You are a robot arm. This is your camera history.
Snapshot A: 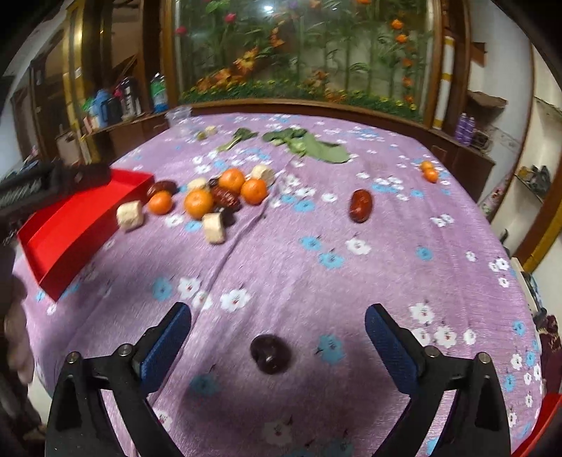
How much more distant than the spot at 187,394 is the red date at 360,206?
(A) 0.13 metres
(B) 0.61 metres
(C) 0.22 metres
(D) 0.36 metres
(A) 0.13 metres

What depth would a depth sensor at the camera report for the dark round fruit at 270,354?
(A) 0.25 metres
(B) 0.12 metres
(B) 0.12 metres

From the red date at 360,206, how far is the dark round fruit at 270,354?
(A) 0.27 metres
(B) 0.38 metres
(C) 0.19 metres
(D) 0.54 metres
(C) 0.19 metres

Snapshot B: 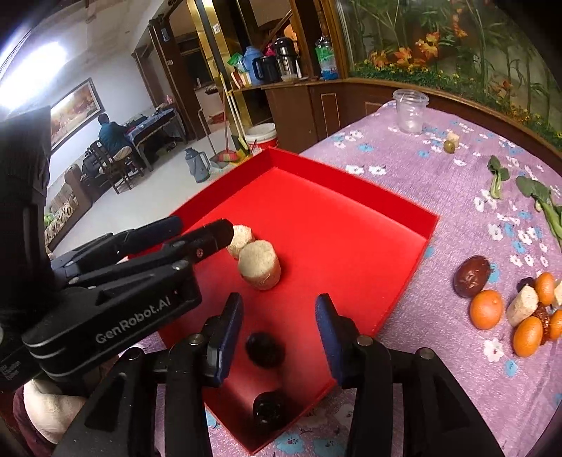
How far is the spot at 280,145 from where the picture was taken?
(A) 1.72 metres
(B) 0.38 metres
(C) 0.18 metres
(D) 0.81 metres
(A) 1.72 metres

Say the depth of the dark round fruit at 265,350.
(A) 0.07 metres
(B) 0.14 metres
(B) 0.14 metres

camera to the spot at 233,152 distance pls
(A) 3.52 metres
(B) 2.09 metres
(B) 2.09 metres

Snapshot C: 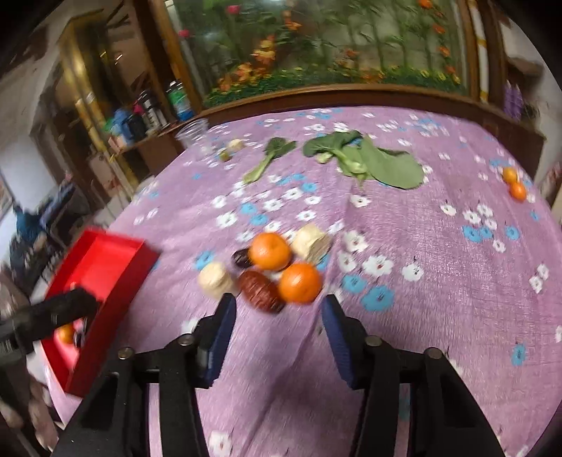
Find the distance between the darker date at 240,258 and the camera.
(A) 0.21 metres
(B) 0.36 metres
(A) 0.21 metres

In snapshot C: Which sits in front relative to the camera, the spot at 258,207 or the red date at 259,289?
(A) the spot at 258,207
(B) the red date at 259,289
(B) the red date at 259,289

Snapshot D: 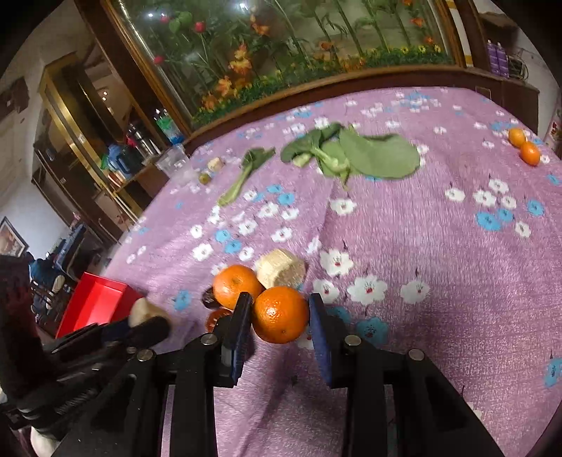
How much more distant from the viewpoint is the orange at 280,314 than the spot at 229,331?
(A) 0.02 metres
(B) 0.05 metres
(A) 0.02 metres

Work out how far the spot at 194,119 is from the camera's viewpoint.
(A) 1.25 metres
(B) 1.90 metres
(A) 1.25 metres

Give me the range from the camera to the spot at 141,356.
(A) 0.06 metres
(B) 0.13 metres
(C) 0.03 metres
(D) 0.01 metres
(A) 0.06 metres

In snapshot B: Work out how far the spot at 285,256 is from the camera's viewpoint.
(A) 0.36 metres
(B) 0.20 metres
(B) 0.20 metres

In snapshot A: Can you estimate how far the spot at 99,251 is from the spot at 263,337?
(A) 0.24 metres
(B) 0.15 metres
(A) 0.24 metres

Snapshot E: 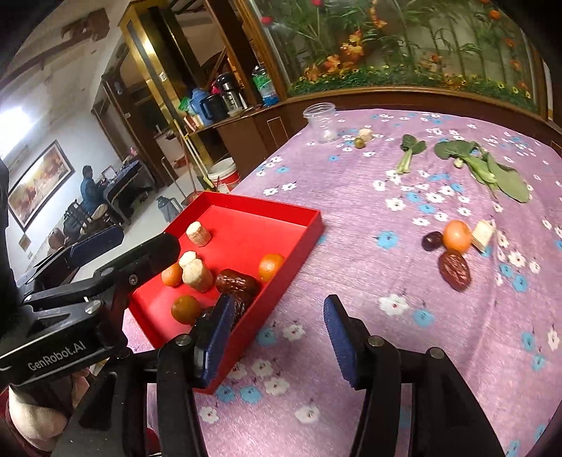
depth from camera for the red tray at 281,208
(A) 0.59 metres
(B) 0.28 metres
(B) 0.28 metres

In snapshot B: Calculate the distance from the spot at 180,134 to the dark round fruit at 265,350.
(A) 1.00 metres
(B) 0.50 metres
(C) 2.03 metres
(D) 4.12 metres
(D) 4.12 metres

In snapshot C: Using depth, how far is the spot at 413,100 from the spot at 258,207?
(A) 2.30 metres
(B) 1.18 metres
(B) 1.18 metres

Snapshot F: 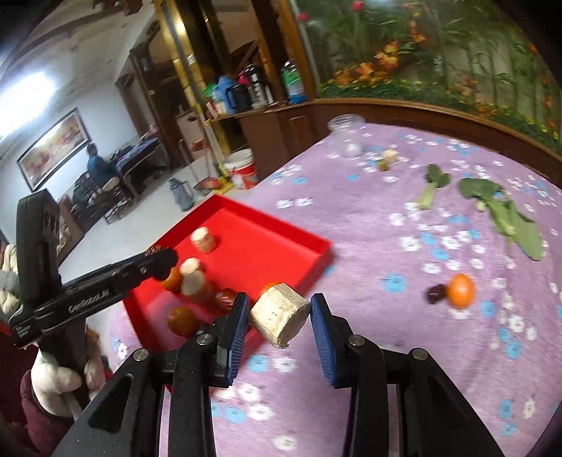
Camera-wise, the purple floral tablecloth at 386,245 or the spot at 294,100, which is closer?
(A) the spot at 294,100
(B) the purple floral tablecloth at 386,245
(B) the purple floral tablecloth at 386,245

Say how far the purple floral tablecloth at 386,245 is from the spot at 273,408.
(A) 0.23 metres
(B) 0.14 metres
(A) 0.23 metres

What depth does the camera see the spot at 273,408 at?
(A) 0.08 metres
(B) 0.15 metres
(B) 0.15 metres

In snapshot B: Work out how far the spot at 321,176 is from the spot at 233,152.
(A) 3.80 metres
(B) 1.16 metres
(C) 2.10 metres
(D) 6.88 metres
(C) 2.10 metres

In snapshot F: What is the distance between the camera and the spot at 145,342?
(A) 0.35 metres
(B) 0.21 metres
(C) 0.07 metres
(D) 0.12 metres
(B) 0.21 metres

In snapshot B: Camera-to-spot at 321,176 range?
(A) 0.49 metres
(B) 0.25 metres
(B) 0.25 metres

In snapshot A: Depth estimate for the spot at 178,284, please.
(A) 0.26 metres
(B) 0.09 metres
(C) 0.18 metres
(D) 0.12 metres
(C) 0.18 metres

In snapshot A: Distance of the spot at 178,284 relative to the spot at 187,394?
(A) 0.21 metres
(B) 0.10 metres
(B) 0.10 metres

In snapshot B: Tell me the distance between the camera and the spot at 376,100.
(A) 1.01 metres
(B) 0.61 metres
(A) 1.01 metres

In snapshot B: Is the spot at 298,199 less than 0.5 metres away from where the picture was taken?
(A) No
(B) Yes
(B) Yes

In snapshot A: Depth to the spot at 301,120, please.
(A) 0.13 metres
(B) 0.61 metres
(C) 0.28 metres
(B) 0.61 metres

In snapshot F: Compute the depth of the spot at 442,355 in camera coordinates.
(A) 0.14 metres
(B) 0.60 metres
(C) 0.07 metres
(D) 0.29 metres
(A) 0.14 metres

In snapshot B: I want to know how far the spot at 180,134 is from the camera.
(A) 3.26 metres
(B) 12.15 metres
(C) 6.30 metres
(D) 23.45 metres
(A) 3.26 metres

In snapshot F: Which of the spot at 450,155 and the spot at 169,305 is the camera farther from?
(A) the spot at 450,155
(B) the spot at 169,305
(A) the spot at 450,155

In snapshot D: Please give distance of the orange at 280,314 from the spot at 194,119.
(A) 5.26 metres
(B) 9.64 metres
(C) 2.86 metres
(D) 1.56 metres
(D) 1.56 metres

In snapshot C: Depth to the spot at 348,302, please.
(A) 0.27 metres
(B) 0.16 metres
(B) 0.16 metres

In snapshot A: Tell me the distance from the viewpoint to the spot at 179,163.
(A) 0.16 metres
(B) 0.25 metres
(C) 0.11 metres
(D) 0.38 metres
(D) 0.38 metres

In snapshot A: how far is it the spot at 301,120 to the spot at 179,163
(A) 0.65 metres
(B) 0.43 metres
(B) 0.43 metres

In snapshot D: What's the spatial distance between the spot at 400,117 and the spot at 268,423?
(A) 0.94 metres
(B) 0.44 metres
(B) 0.44 metres

